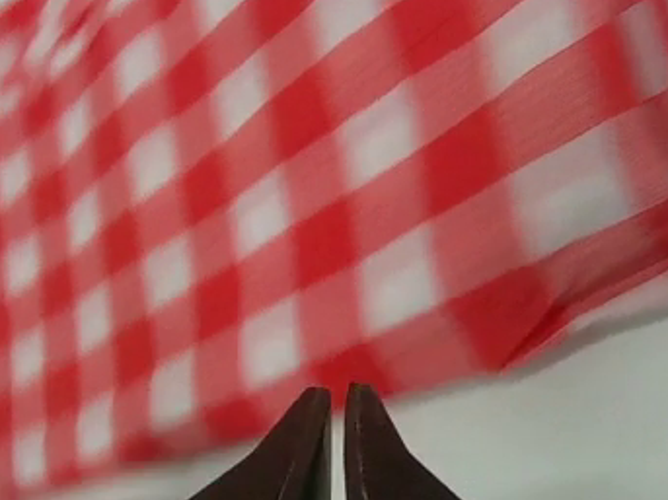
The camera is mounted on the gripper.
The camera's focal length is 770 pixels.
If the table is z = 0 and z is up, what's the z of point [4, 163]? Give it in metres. 0.016
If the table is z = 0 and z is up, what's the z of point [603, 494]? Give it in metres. 0.000
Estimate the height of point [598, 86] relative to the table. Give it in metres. 0.017
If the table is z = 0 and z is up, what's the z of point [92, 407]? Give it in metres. 0.016
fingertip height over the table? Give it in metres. 0.110
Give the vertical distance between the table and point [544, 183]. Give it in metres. 0.020
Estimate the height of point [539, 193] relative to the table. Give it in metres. 0.020
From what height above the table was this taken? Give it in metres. 0.222
